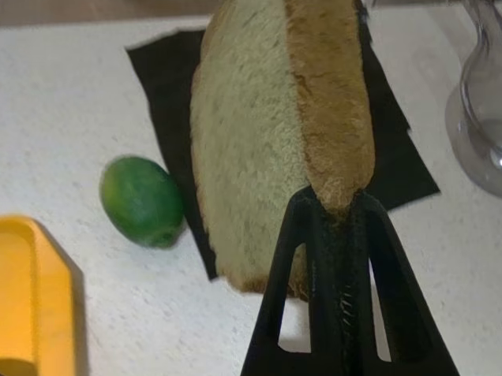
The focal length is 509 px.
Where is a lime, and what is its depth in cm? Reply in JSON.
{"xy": [140, 199], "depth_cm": 42.6}
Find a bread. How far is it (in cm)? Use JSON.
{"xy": [282, 101], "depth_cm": 11.4}
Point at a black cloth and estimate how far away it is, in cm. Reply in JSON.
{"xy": [392, 157], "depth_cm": 54.1}
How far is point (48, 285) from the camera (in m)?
0.419
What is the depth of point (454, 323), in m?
0.470
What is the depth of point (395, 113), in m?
0.566
